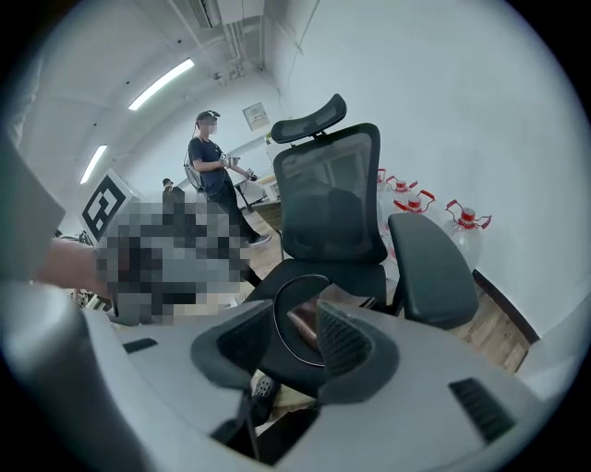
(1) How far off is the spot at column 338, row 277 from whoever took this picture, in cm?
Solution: around 49.1 centimeters
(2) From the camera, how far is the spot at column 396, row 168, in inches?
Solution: around 30.3 inches
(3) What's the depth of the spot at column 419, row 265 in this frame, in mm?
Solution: around 123 millimeters
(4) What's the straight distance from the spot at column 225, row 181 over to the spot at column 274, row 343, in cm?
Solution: around 153.3 centimeters
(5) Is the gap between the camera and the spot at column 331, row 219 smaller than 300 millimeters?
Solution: no
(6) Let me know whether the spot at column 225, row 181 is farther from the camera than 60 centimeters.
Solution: yes
